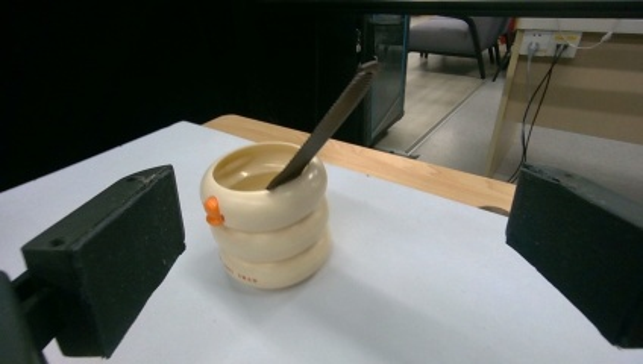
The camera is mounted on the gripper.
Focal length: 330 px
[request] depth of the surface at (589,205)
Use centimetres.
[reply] 6.9 cm.
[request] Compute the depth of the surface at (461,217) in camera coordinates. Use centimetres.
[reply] 34.7 cm.
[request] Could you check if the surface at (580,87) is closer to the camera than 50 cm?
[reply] No.
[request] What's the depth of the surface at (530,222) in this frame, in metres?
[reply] 0.085 m.
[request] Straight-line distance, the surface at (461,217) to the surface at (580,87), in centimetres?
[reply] 118.8 cm.
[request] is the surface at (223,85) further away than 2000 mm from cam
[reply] No.
